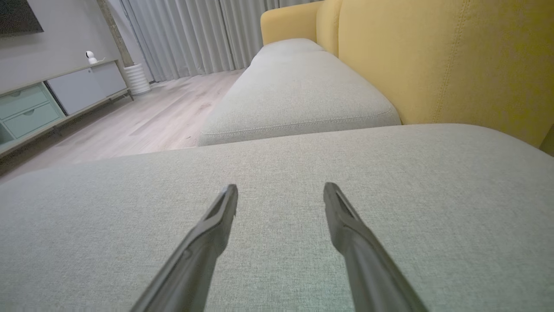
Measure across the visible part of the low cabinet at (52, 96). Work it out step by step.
True size ~ 36.7 cm
Opposite edges: (44, 79), (64, 122)
Size in pixels = sqrt((64 - 44)**2 + (122 - 79)**2) = 47 px
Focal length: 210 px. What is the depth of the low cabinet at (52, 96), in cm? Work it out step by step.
Distance from the camera = focal length * true size / size in pixels = 210 * 36.7 / 47 = 164.0 cm
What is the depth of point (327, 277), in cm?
16.7
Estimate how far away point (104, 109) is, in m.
2.517
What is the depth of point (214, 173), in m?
0.306
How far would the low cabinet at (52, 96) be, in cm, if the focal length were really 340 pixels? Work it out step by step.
Distance from the camera = focal length * true size / size in pixels = 340 * 36.7 / 47 = 265.5 cm
